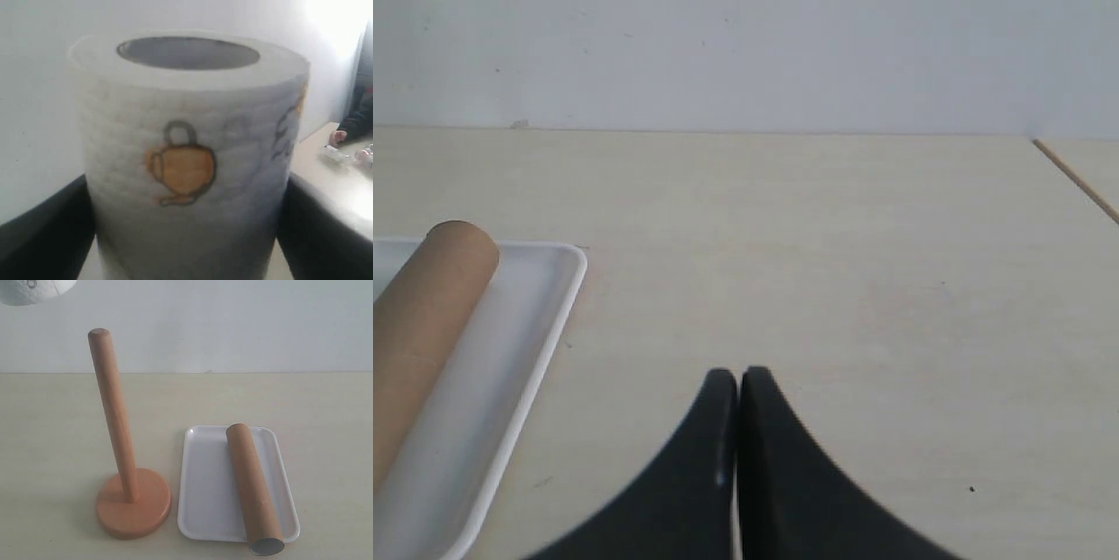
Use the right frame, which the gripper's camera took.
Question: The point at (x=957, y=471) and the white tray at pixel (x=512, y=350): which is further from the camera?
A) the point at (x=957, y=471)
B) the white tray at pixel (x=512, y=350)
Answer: B

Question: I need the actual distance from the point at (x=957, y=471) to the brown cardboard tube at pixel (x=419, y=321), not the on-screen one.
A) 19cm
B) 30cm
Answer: B

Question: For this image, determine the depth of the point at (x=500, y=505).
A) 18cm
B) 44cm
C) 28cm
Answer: C

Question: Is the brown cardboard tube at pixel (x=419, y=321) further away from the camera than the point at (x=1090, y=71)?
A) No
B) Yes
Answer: A

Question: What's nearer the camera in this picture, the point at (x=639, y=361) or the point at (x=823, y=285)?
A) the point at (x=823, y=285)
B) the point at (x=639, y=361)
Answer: B

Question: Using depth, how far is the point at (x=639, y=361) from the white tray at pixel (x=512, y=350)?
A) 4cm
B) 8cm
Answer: B

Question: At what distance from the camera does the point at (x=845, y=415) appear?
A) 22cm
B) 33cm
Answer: B

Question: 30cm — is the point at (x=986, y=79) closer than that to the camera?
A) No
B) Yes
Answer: A

